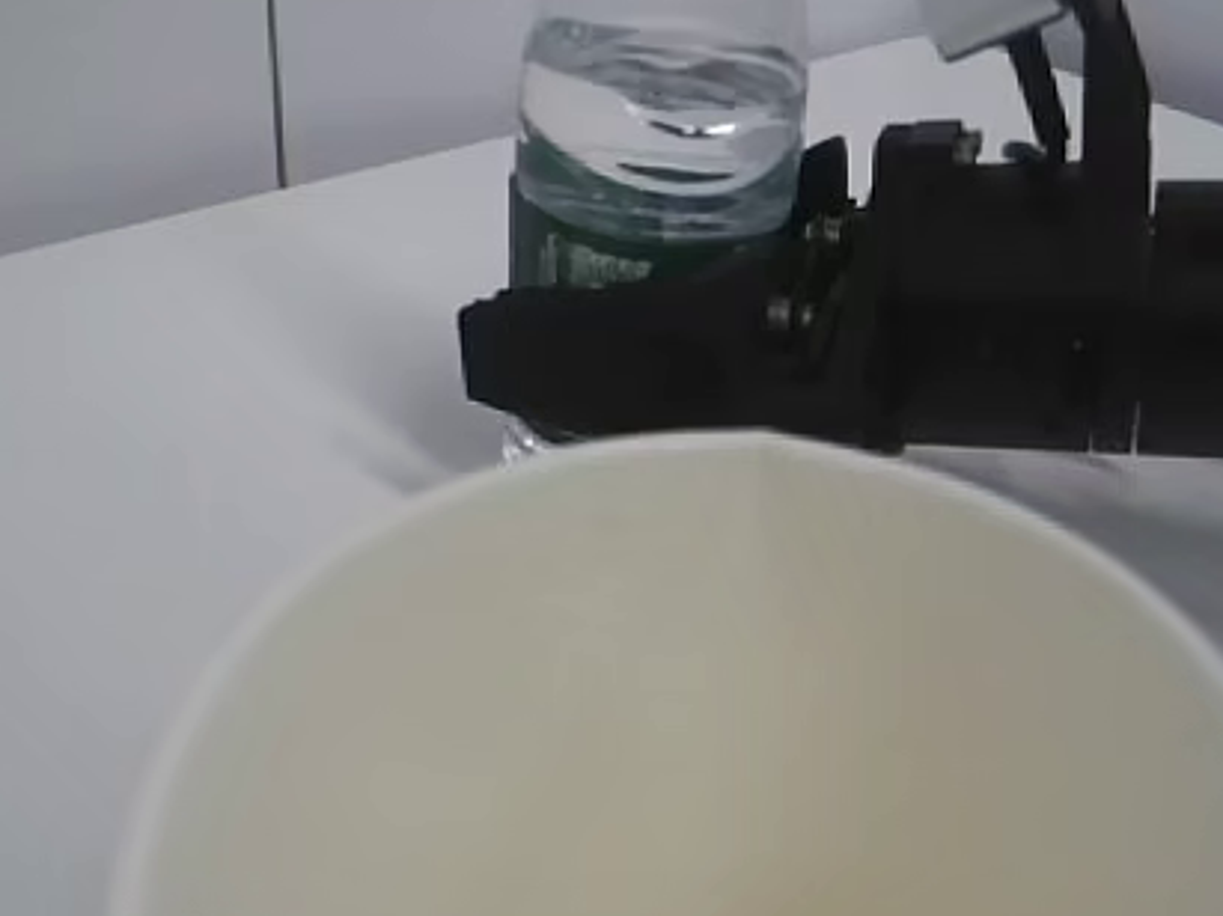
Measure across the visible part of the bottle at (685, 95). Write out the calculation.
Real size ≈ 5.3 cm
Opposite edges: (522, 95), (804, 95)
Apparent size = 804 − 522 = 282 px
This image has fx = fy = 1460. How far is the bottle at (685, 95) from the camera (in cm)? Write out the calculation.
Distance = focal length × real size / apparent size = 1460 × 5.3 / 282 = 27.4 cm
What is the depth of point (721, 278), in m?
0.275
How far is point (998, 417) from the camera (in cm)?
27.5
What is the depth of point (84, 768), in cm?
24.9
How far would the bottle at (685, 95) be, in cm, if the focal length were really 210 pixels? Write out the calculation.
Distance = focal length × real size / apparent size = 210 × 5.3 / 282 = 3.9 cm
